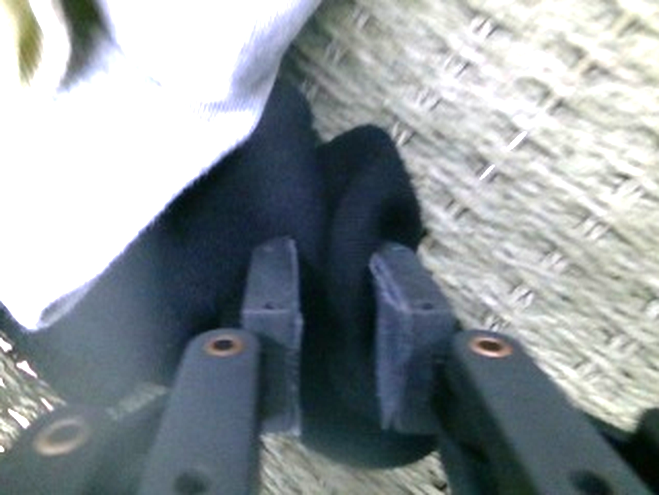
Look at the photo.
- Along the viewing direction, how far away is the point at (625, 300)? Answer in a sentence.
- The point at (625, 300) sits about 11.2 cm away.
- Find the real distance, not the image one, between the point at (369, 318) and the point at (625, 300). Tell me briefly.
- Close to 6.4 cm.
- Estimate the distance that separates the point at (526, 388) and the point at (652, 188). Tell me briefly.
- Close to 7.2 cm.
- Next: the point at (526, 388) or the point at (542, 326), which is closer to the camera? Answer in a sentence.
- The point at (526, 388) is closer.
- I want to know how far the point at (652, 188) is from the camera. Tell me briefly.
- Around 10.7 cm.
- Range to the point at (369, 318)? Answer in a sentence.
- Its depth is about 9.3 cm.
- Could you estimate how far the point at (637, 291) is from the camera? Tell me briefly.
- Maybe 11.1 cm.
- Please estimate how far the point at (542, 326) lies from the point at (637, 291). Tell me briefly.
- About 2.2 cm, straight-line.
